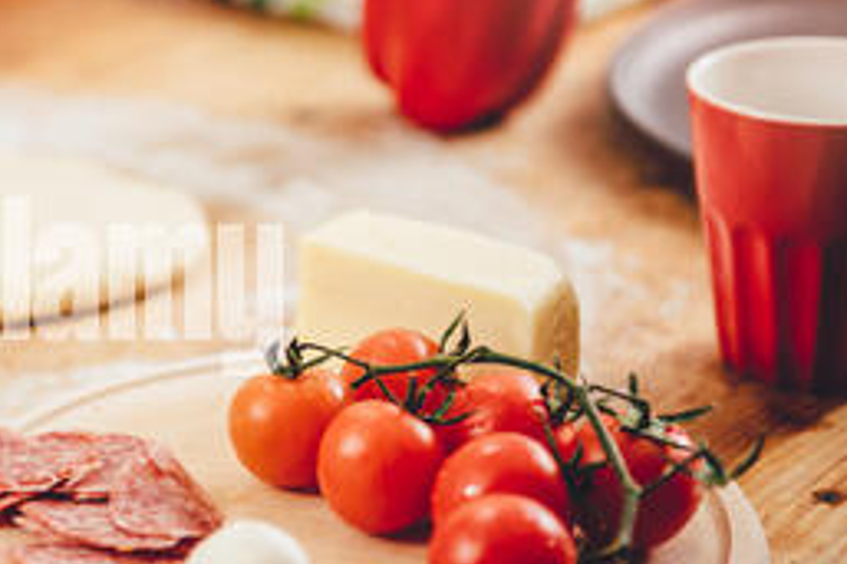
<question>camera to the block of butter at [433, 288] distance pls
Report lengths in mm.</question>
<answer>891 millimetres.</answer>
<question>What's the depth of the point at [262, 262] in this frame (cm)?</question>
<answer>106.2 centimetres.</answer>
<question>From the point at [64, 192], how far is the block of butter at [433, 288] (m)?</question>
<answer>0.258 metres.</answer>
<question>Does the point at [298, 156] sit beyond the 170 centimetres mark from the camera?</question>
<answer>No.</answer>
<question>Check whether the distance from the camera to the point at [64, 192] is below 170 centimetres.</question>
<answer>Yes.</answer>
